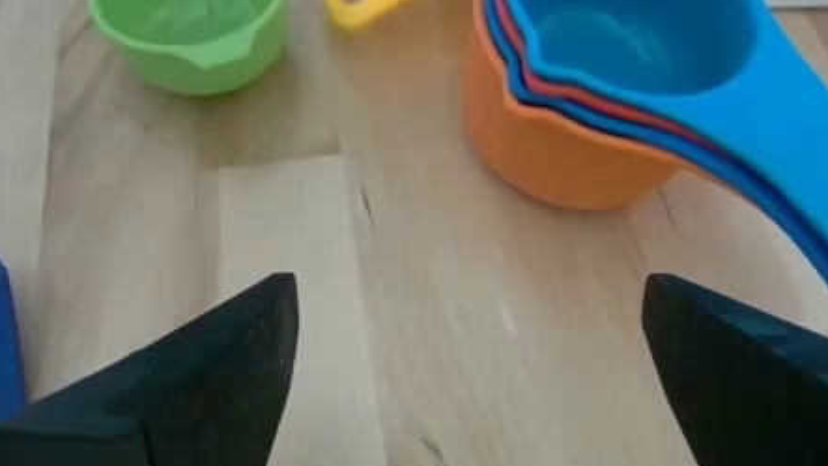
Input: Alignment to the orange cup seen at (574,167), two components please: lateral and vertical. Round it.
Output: 3 cm right and 0 cm up
